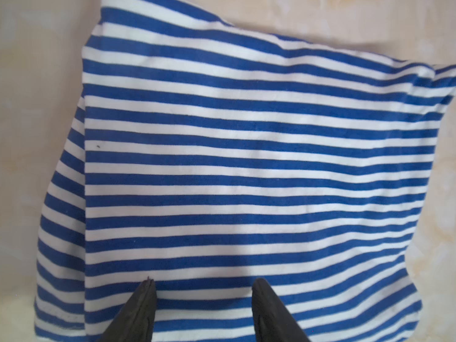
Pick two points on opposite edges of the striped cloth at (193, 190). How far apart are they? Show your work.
Physical span ≈ 20.3 cm
Edges: (60, 160), (410, 239)
Span in the image = √((410 − 60)² + (239 − 160)²) = 359 px
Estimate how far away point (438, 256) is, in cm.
16.3
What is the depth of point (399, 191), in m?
0.121
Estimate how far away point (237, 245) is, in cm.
10.5
